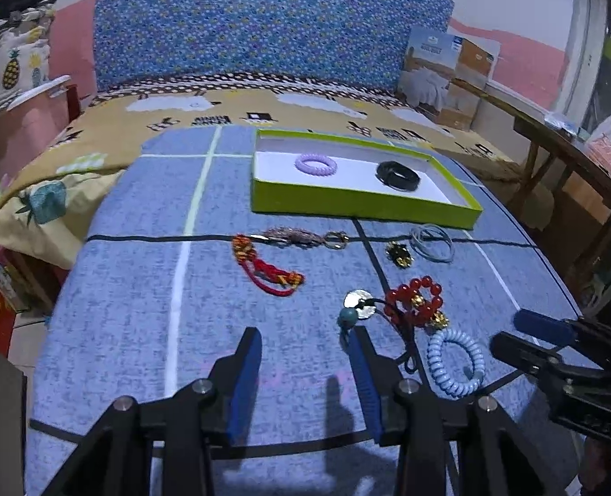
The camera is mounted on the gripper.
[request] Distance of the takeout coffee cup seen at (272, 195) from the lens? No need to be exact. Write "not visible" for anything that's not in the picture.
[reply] not visible
[request] Which is the more distant of pixel (355, 411) and pixel (360, 44)?
[reply] Pixel (360, 44)
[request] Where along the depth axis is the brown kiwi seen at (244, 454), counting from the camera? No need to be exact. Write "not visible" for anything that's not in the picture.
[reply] not visible
[request] Do you see a yellow patterned sheet anywhere? Answer yes or no.
[reply] Yes
